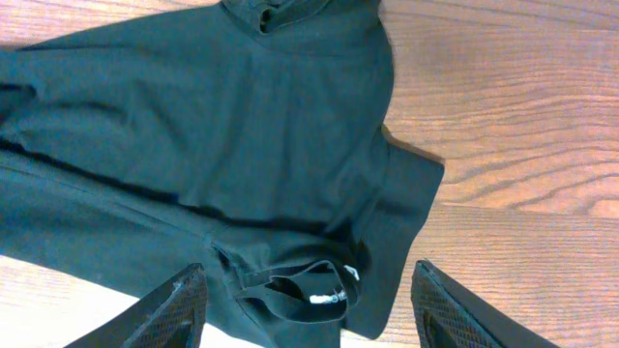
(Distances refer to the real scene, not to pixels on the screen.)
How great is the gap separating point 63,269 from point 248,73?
0.969 feet

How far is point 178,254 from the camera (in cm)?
33.9

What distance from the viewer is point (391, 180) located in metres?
0.33

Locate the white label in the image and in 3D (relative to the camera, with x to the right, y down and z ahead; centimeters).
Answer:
(329, 298), at (2.2, 12.0, 29.8)

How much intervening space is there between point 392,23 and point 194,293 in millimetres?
335

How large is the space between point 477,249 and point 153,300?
33.6 centimetres

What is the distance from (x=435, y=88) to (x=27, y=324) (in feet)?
1.73

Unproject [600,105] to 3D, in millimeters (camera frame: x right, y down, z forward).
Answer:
(301, -69, 319)

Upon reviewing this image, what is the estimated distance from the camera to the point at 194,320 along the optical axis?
3.45 inches

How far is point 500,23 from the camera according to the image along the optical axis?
1.069ft

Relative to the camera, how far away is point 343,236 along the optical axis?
0.32 metres

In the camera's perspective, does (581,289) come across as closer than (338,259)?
No

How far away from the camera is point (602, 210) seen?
31.9 centimetres

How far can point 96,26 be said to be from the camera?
355 mm

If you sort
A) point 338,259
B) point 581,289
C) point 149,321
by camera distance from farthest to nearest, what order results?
point 581,289 > point 338,259 > point 149,321

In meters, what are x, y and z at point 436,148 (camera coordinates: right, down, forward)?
(0.137, -0.025, 0.330)

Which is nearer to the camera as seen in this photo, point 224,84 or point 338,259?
point 338,259

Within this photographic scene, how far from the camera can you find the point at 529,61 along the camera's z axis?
0.32 m
